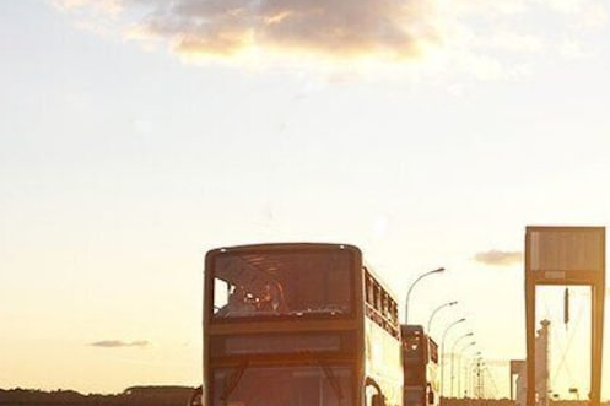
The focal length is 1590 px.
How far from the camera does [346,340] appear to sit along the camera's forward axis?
26.7 meters

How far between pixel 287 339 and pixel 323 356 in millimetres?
661

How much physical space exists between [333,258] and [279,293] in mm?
1100

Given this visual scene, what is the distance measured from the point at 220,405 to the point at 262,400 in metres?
0.70

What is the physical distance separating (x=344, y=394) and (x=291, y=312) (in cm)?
164

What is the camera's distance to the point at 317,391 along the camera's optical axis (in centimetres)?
2673

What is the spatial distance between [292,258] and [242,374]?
2.19 m

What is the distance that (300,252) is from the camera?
27.4 metres

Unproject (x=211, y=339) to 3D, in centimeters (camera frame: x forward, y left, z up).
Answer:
(2680, 156, -229)

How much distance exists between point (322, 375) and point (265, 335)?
1167 millimetres

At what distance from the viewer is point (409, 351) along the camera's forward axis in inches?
2104

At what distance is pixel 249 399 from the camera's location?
26.7m

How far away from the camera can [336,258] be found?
27.1 metres

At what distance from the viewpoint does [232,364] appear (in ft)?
87.6

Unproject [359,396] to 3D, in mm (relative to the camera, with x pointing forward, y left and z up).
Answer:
(26649, -904, -3244)

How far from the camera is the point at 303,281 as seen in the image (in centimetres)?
2704

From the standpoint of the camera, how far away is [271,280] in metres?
27.0

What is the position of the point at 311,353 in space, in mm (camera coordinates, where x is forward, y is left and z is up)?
(26600, -103, -2520)
